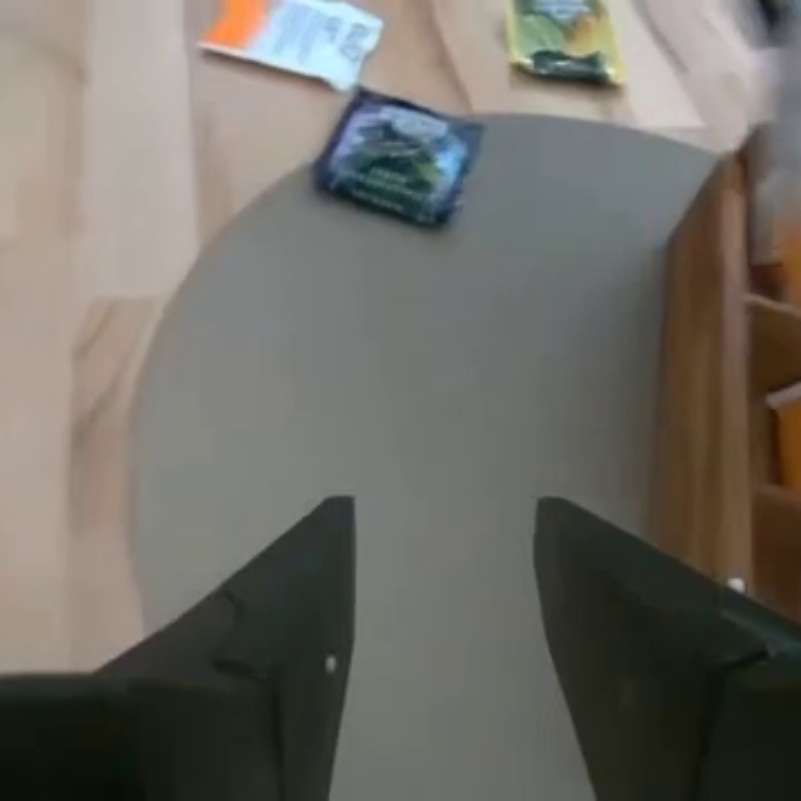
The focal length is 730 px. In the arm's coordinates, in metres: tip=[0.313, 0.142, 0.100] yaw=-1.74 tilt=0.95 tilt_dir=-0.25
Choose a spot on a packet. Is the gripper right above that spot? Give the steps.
Packet: pixel (394, 163)
Going straight down, the gripper lands at: (374, 693)
Gap right in the image ~ 0.005 m
Gap up in the image ~ 0.223 m
Image right, in the arm's axes = (cos(yaw), sin(yaw)) = (cos(-1.74), sin(-1.74)) = (-0.168, -0.986)
Image up, in the arm's axes = (-sin(yaw), cos(yaw)) = (0.986, -0.168)
Move = gap right * image right + gap up * image up = 0.005 * (-0.168, -0.986) + 0.223 * (0.986, -0.168) = (0.219, -0.042) m
New position = tip + move = (0.313, 0.142) + (0.219, -0.042) = (0.532, 0.100) m
Distance to move = sqrt(0.219**2 + (-0.042)**2) = 0.223 m
Lined up (within 0.02 m)? 0.223 >= 0.02, so no
